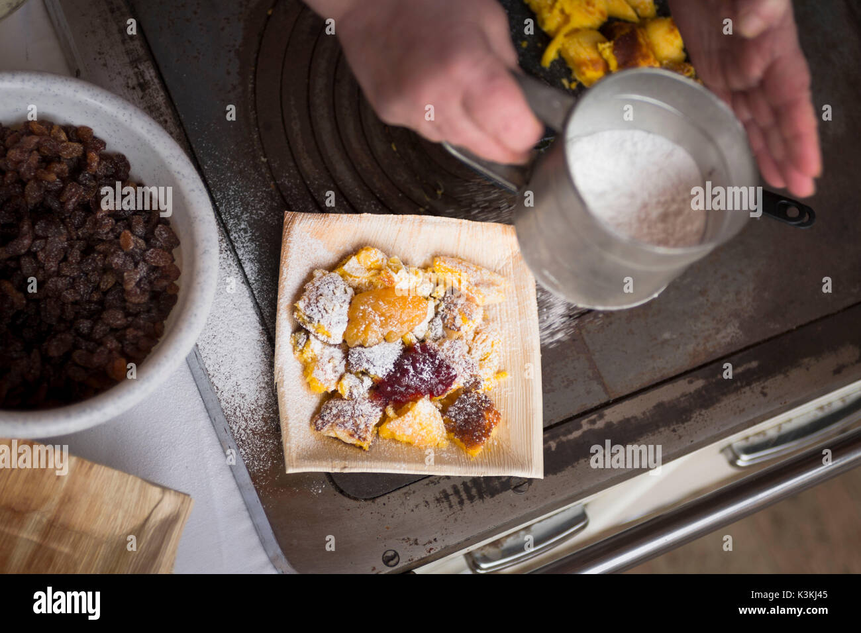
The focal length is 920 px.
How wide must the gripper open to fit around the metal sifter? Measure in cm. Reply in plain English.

About 9.9 cm across.

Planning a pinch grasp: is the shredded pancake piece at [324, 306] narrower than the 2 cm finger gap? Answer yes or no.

No

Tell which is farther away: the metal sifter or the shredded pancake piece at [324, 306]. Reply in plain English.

It would be the shredded pancake piece.

